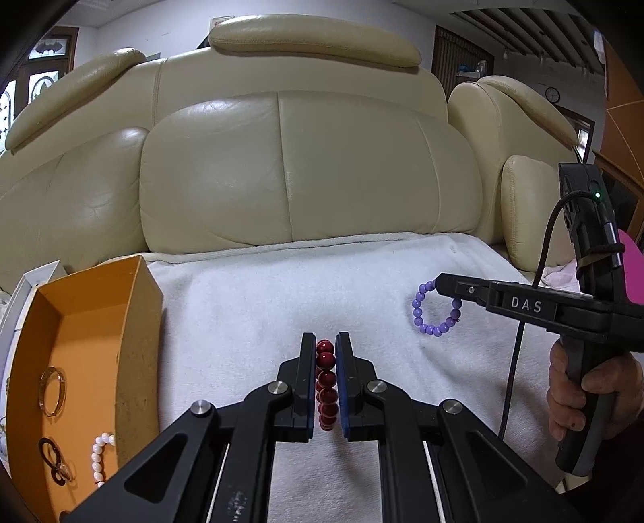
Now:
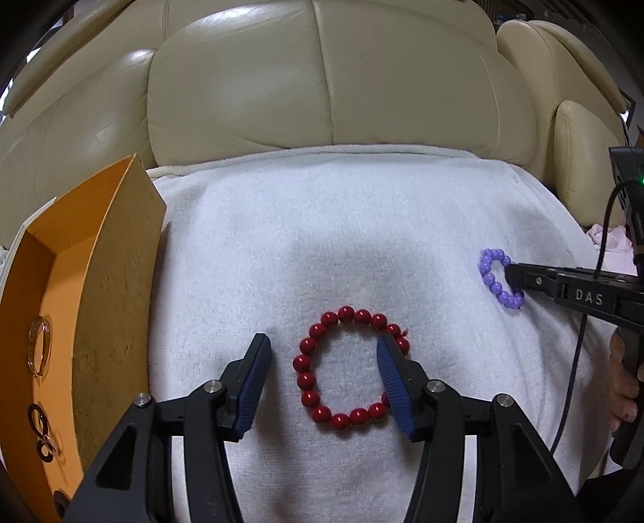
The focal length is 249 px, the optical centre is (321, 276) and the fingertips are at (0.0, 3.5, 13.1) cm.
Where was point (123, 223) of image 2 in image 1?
[137, 311]
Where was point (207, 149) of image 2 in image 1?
[190, 242]
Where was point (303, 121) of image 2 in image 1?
[267, 222]
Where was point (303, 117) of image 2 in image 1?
[267, 219]
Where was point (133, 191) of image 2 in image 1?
[142, 286]
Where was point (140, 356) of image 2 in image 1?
[153, 407]
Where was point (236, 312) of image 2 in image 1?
[221, 380]
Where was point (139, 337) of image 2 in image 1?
[152, 394]
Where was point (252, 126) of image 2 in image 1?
[226, 226]
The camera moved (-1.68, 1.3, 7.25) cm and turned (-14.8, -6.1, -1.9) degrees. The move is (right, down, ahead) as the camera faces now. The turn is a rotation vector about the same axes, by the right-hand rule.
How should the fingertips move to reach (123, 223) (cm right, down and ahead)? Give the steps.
In image 1: (137, 311)
Lens distortion: noticeable, but triangulation still works here
With the camera's turn undone = (137, 311) rotated by (14.8, 6.1, 1.9) degrees = (175, 241)
Parallax in x = 175 − 123 = 52 px
Pixels from centre = 175 − 321 = -146 px
Depth = (focal length × move right − pixels from centre × move ahead) / parallax = (249 × (-1.68) − (-146) × 7.25) / 52 = (-418.32 − (-1058.5)) / 52 = 640.18 / 52 = 12.3 cm
Right of the camera ≈ -13.1 cm
Down from the camera ≈ -3.5 cm
Offset = (right, down, depth) − fingertips = (-13.1, -3.5, 12.3) − (0.0, 3.5, 13.1) = (-13.1, -7.0, -0.8) cm
Between the fingers? no
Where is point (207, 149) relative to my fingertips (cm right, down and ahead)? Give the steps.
In image 1: (190, 242)
Lens distortion: too large to triangulate
Estimated depth ≈ 24.5 cm
Right of the camera ≈ -13.6 cm
Down from the camera ≈ -15.3 cm
Offset = (right, down, depth) − fingertips = (-13.6, -15.3, 24.5) − (0.0, 3.5, 13.1) = (-13.6, -18.8, 11.4) cm
Between the fingers? no
